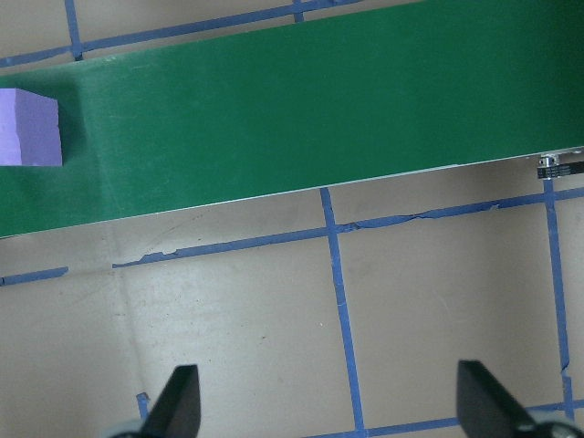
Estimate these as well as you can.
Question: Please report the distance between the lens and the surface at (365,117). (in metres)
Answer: 0.388 metres

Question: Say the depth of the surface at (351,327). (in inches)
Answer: 19.0 inches

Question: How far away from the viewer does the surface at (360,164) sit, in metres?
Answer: 0.390 metres

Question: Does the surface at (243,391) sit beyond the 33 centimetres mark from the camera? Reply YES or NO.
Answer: YES

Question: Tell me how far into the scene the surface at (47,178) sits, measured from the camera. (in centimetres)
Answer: 40.2 centimetres

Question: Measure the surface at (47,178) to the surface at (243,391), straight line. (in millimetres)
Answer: 311 millimetres

